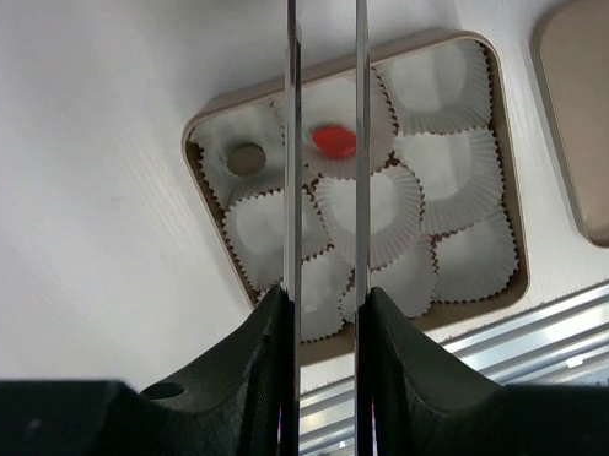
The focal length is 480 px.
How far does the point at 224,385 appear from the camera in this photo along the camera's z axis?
0.250ft

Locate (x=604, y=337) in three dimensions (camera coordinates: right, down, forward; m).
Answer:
(0.263, 0.097, 0.401)

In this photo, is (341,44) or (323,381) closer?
(341,44)

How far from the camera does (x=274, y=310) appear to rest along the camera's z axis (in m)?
0.121

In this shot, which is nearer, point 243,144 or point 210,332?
point 243,144

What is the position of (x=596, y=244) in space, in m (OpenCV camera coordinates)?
(0.224, 0.013, 0.354)

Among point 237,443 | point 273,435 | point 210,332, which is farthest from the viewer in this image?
point 210,332

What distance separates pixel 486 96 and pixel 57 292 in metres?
0.336

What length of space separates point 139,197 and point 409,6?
22.0 cm

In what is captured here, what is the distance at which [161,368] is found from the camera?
406 mm

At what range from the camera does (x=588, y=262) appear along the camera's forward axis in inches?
14.63

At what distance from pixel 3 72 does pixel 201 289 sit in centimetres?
19.1

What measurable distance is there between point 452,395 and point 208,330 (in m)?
0.342

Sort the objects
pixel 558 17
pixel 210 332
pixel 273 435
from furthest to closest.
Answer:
1. pixel 210 332
2. pixel 558 17
3. pixel 273 435

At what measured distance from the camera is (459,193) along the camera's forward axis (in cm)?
33.9

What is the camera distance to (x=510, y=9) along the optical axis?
0.297 meters

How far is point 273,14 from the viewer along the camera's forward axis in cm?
29.8

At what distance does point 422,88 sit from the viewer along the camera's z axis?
309mm

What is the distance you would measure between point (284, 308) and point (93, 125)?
0.255 metres

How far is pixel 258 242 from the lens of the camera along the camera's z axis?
35.6 cm

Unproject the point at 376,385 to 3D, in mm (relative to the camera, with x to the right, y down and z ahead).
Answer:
(16, 36, 108)

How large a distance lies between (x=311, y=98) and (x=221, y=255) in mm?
134
